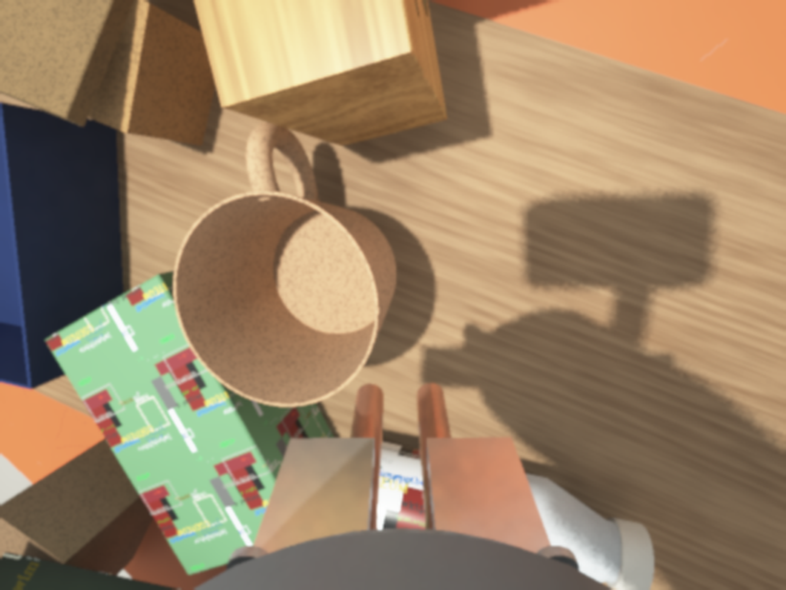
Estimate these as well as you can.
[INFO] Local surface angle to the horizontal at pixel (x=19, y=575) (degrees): 90°
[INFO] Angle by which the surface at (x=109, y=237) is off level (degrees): 90°
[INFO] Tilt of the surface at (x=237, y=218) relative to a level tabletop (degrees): 84°
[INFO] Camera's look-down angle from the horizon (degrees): 72°
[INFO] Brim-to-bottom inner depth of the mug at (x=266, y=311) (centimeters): 6.9 centimetres
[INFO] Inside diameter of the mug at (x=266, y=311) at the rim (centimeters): 8.2 centimetres
